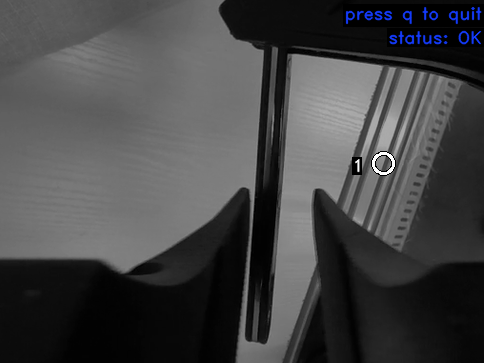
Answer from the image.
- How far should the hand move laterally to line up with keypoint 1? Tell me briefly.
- 10.5 cm to the right or so.
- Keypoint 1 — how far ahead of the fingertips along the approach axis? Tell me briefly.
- 16.4 cm along the approach axis.
